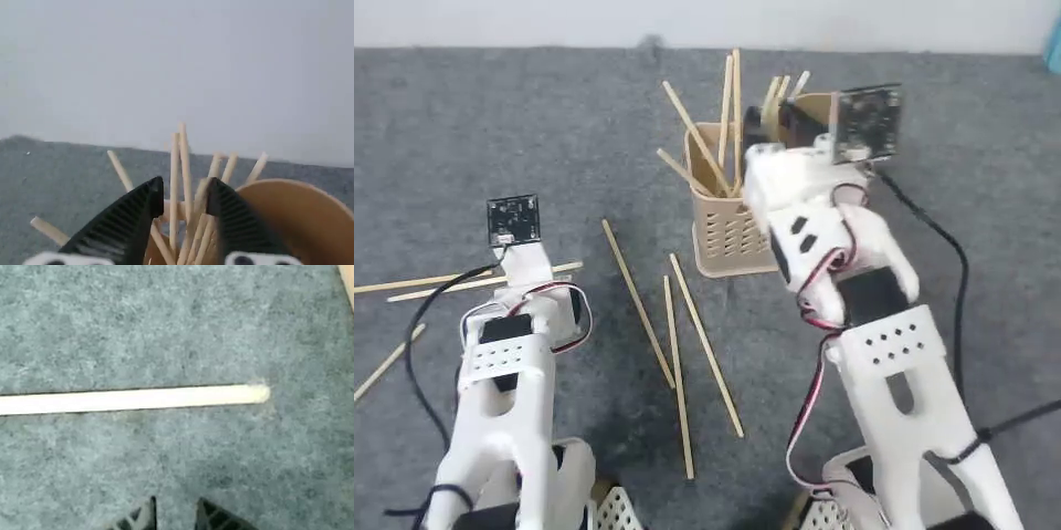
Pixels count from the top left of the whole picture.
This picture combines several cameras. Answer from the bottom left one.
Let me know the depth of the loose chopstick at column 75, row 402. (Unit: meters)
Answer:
I'd say 0.183 meters.
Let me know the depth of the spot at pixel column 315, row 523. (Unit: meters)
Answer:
I'd say 0.175 meters.
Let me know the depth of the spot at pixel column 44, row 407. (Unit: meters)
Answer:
I'd say 0.184 meters.
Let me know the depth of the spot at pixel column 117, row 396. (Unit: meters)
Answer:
I'd say 0.183 meters.
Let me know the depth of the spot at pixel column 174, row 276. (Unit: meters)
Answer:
I'd say 0.190 meters.
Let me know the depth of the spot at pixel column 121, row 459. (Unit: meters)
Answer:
I'd say 0.181 meters.
